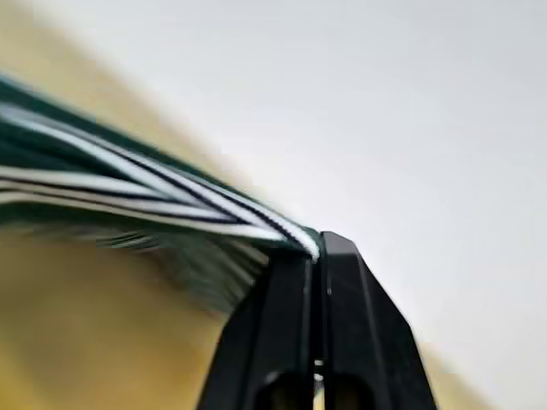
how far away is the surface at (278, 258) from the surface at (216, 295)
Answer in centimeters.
I'd say 7.1 cm.
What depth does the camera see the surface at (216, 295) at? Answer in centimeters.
13.2 cm.
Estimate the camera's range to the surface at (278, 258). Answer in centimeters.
Maybe 7.2 cm.
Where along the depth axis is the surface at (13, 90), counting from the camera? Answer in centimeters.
The camera is 8.3 cm from the surface at (13, 90).
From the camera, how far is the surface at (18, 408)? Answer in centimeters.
Estimated at 13.7 cm.
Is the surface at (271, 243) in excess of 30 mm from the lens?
yes
